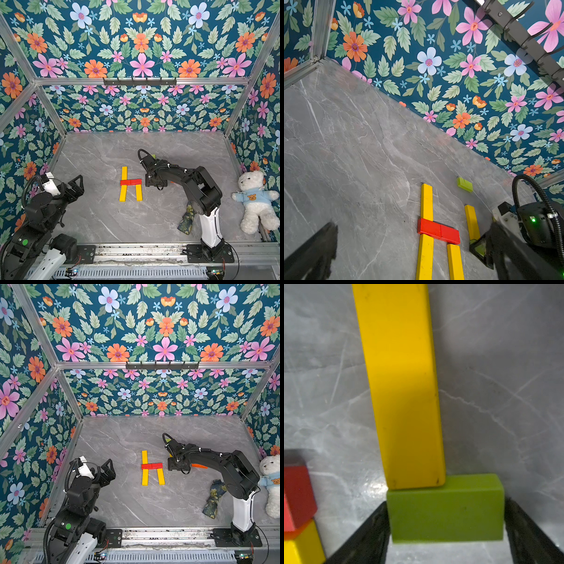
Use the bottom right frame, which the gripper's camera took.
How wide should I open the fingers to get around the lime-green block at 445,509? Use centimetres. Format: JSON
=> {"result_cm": 3.0}
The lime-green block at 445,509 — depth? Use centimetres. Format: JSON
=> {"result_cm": 8.0}
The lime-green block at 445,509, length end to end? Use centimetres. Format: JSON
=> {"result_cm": 5.9}
